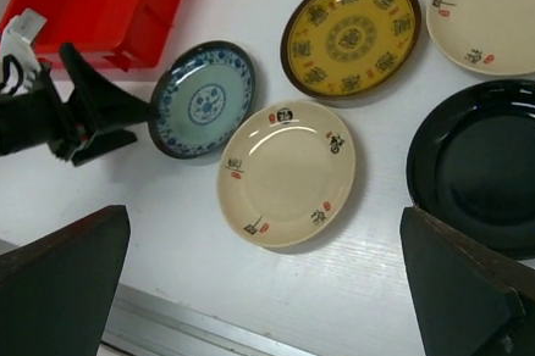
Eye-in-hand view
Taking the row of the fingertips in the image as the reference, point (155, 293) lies below it.
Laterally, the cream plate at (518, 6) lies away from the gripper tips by 8.6 inches right.
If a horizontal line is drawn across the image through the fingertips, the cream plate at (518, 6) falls above it.
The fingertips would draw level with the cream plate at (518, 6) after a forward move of 11.8 inches.
